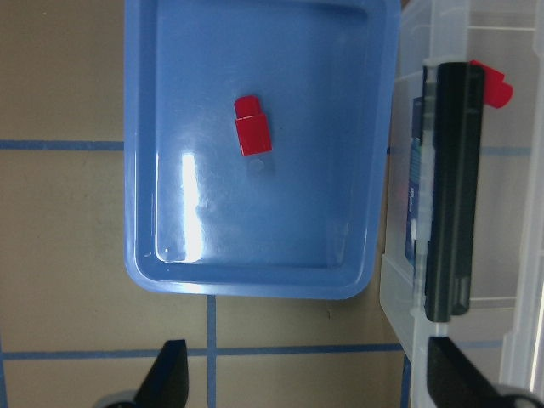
Query: Is the separation between the blue tray located at (278,223) and the tool tip below 6.7 inches? (yes/no)
Result: no
